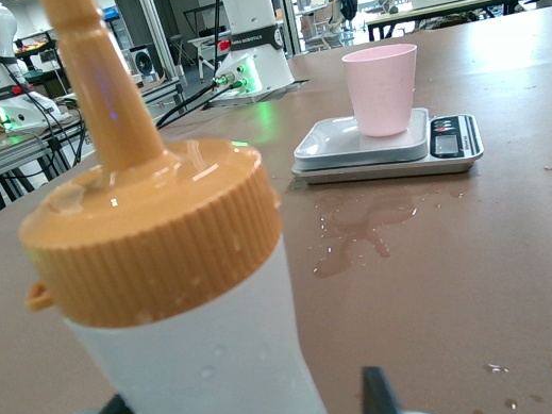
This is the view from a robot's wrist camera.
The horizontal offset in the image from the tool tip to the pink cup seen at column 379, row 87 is ten centimetres right.
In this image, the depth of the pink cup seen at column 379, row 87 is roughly forty-two centimetres.
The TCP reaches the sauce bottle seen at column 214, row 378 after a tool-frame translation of one centimetre left, four centimetres up and seven centimetres back.
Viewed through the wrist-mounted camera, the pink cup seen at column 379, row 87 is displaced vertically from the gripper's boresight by seventeen centimetres up.
